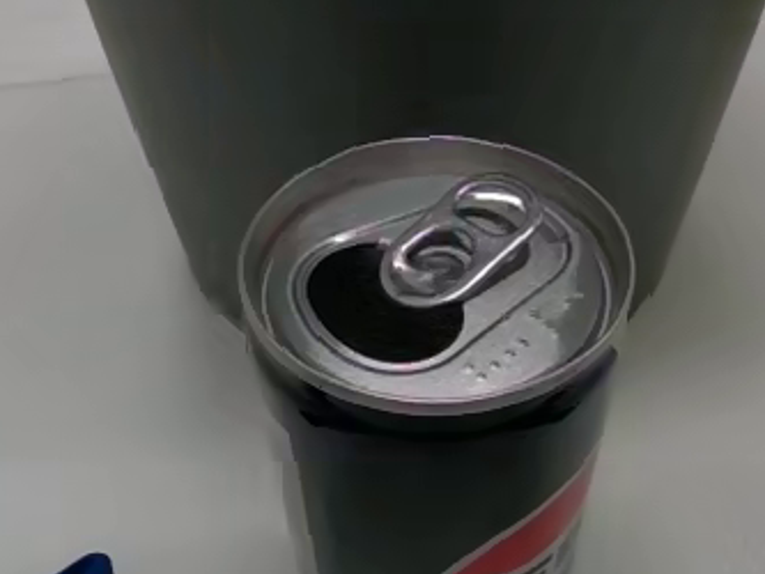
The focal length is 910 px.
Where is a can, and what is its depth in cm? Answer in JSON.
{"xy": [437, 368], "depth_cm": 11.1}
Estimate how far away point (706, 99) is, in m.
0.20
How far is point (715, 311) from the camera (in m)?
0.26
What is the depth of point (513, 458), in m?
0.11
